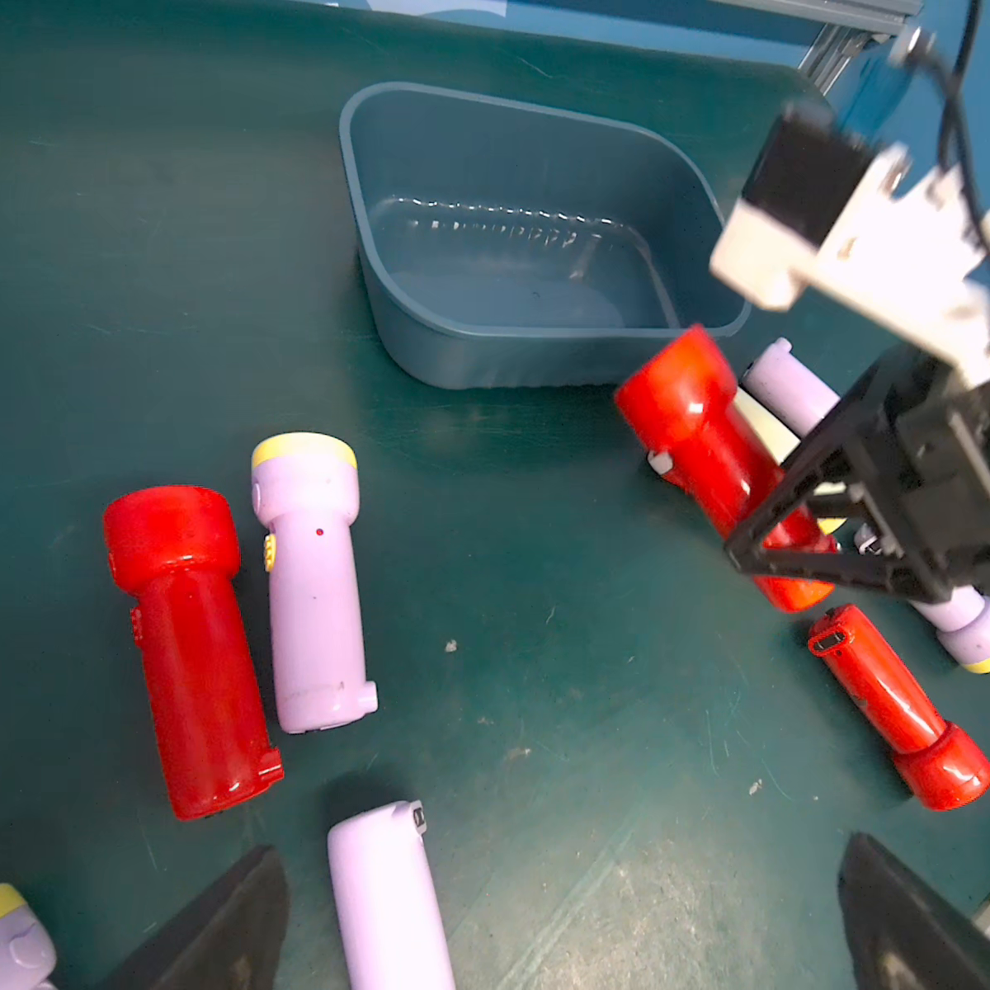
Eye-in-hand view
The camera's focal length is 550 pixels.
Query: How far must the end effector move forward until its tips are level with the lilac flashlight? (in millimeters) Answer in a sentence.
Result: Moving straight along its axis, the tool tip reaches the level of the lilac flashlight after 62 mm.
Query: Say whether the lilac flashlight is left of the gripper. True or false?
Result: true
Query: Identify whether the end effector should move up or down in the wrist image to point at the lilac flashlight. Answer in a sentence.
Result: Aiming the end effector at the lilac flashlight requires, in the camera image, a move down.
